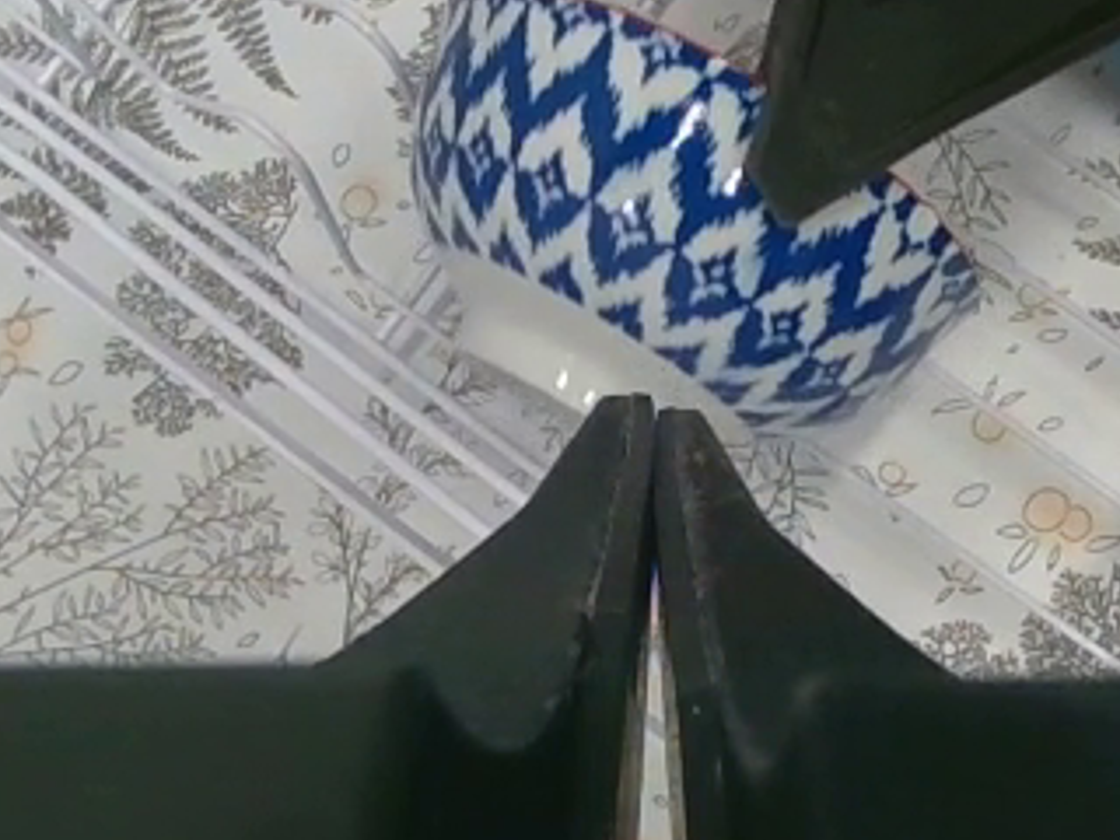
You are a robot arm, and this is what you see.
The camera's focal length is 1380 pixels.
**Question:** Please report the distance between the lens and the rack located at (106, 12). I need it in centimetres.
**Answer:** 36.9 cm from the camera.

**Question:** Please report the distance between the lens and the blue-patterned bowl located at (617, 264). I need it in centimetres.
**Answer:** 22.0 cm from the camera.

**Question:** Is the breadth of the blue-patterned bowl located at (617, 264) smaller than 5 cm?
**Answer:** no

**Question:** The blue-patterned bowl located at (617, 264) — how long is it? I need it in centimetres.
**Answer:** About 9.8 cm.

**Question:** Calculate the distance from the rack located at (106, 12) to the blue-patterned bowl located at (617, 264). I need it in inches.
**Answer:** Approximately 8.5 in.

